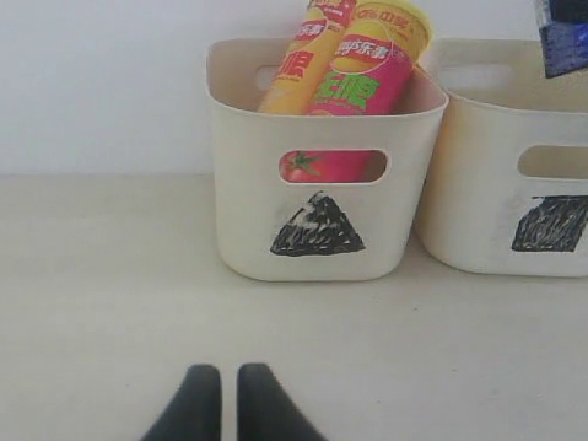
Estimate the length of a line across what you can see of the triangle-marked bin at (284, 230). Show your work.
Real size ≈ 15.8 cm
Edge pixels: (214, 160), (429, 160)
Size in the image = 429 − 214 = 215 px
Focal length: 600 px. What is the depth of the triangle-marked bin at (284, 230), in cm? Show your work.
Depth = focal length × real size ÷ size in the image = 600 × 15.8 ÷ 215 = 44.1 cm
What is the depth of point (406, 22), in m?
0.486
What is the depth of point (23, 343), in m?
0.428
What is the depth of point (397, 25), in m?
0.485
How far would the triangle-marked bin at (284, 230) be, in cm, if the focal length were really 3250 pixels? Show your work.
Depth = focal length × real size ÷ size in the image = 3250 × 15.8 ÷ 215 = 238.8 cm
